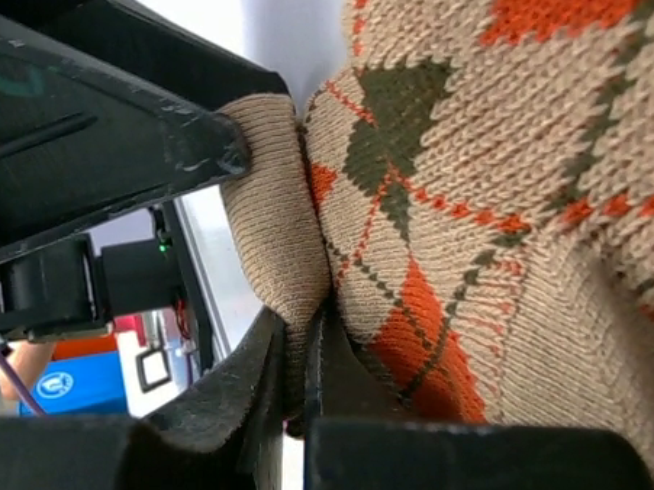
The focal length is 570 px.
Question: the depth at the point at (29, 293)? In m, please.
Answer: About 0.416 meters

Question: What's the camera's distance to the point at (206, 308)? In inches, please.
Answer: About 16.8 inches

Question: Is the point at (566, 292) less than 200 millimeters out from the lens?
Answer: Yes

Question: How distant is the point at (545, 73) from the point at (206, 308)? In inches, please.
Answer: About 15.2 inches

